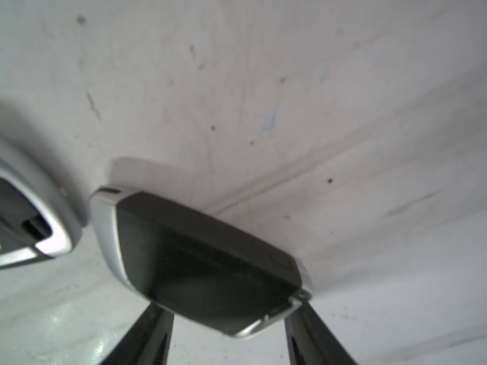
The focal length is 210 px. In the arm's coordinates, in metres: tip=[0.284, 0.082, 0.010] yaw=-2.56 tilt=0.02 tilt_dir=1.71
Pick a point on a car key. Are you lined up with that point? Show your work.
Car key: pixel (8, 219)
Going straight down, the gripper lands at: (229, 303)
Error right in the image ≈ -0.063 m
Error up in the image ≈ 0.053 m
Image right, in the arm's axes = (cos(yaw), sin(yaw)) = (cos(-2.56), sin(-2.56)) = (-0.836, -0.549)
Image up, in the arm's axes = (-sin(yaw), cos(yaw)) = (0.549, -0.836)
Move = error right · image right + error up · image up = -0.063 · (-0.836, -0.549) + 0.053 · (0.549, -0.836) = (0.082, -0.010) m
New position = tip + move = (0.284, 0.082) + (0.082, -0.010) = (0.366, 0.072) m
Length of the move = √(0.082² + (-0.010)²) = 0.083 m
Lined up (within 0.02 m)? 0.083 ≥ 0.02, so no
